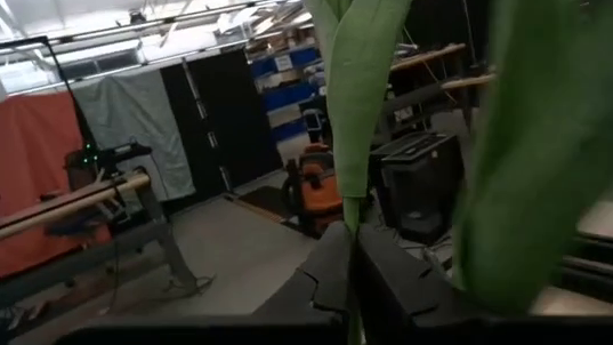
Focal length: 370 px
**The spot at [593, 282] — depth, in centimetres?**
About 29.4 centimetres.

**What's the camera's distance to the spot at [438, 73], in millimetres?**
About 3301 millimetres.

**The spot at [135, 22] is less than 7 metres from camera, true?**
Yes.

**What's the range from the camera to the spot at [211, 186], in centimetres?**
About 446.0 centimetres.

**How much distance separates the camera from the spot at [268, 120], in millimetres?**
About 4765 millimetres.

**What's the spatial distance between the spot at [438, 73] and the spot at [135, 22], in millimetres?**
About 3825 millimetres.

